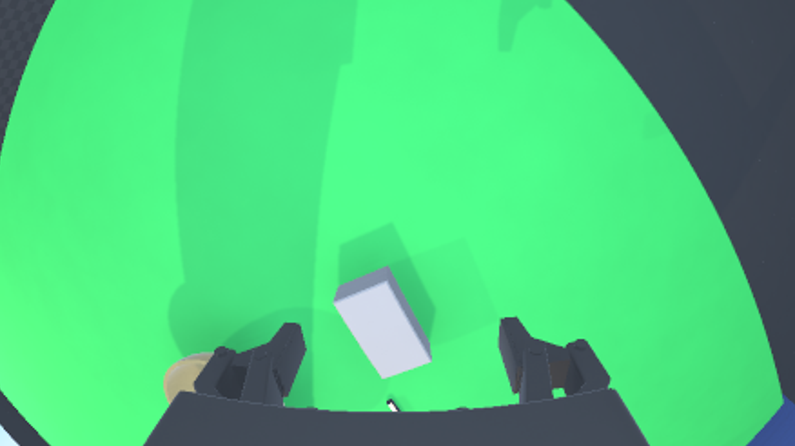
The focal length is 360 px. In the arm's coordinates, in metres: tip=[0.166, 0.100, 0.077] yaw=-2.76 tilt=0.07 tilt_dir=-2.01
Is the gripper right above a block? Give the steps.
Block: pixel (383, 323)
Spot straight below the gripper: (399, 250)
Error right in the picture ≈ -0.010 m
Error up in the picture ≈ -0.037 m
Picture right, in the arm's axes = (cos(yaw), sin(yaw)) = (cos(-2.76), sin(-2.76)) = (-0.928, -0.372)
Picture up, in the arm's axes = (-sin(yaw), cos(yaw)) = (0.372, -0.928)
Move = error right · picture right + error up · picture up = -0.010 · (-0.928, -0.372) + (-0.037) · (0.372, -0.928) = (-0.004, 0.038) m
Goal = tip + move = (0.166, 0.100) + (-0.004, 0.038) = (0.162, 0.138) m
Length of the move = √((-0.004)² + 0.038²) = 0.038 m
Lined up (within 0.02 m)? 0.038 ≥ 0.02, so no
